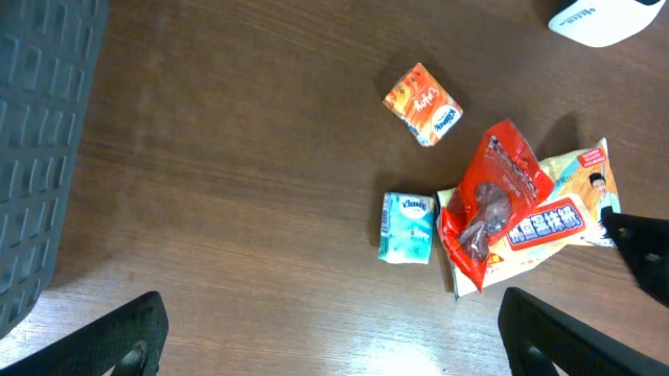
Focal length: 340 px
To be placed on the grey basket at (x=52, y=29), does the red bag at (x=505, y=186) have to go down or up in the frame?
up

Suppose the grey basket at (x=52, y=29) doesn't move. Would the orange packet have to travel farther from the camera or closer to the camera to reach it?
closer

Which side of the image would the grey basket at (x=52, y=29) move toward on its way to the red bag at (x=505, y=186), the left or the right?
right

Using the grey basket at (x=52, y=29) as the baseline, is the red bag at (x=505, y=186) farther from the camera or closer to it?
farther

Keeping the grey basket at (x=52, y=29) where it is, which way must the orange packet be moved to reach it, right or left?
left

Which direction on screen, down or up, brings the red bag at (x=505, y=186) to the orange packet?
up

